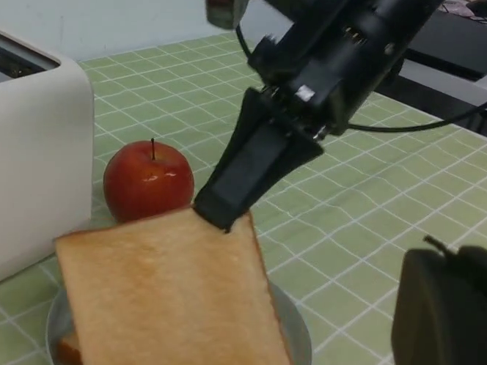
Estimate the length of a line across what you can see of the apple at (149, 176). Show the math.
Physical size ~ 7.7 cm
Opposite edges: (104, 188), (190, 167)
Apparent size = sqrt((190 - 104)**2 + (188 - 167)**2) = 89 px
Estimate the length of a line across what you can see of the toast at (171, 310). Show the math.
Physical size ~ 11.6 cm
Opposite edges: (76, 332), (269, 289)
Apparent size = sqrt((269 - 76)**2 + (332 - 289)**2) = 198 px
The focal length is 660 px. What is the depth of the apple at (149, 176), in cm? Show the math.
Distance from the camera = focal length * physical size / apparent size = 660 * 7.7 / 89 = 57.1 cm
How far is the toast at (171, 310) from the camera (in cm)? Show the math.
Distance from the camera = focal length * physical size / apparent size = 660 * 11.6 / 198 = 38.7 cm
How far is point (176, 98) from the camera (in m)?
0.89
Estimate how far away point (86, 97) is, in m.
0.48
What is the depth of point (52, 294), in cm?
50.3
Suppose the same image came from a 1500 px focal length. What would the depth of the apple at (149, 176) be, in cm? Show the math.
Distance from the camera = focal length * physical size / apparent size = 1500 * 7.7 / 89 = 129.8 cm
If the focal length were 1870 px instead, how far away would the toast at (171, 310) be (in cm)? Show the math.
Distance from the camera = focal length * physical size / apparent size = 1870 * 11.6 / 198 = 109.6 cm
